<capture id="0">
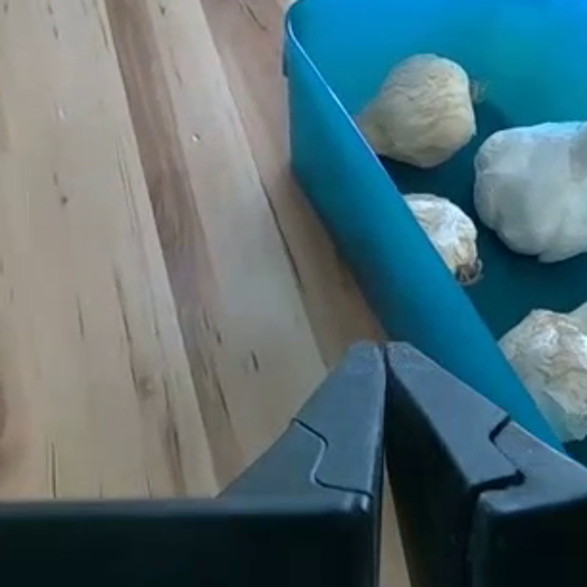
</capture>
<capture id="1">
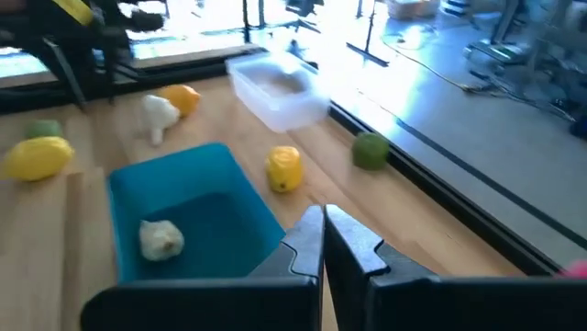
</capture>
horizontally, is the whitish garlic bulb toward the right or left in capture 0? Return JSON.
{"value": "right"}
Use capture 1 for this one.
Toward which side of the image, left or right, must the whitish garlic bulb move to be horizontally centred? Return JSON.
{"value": "right"}
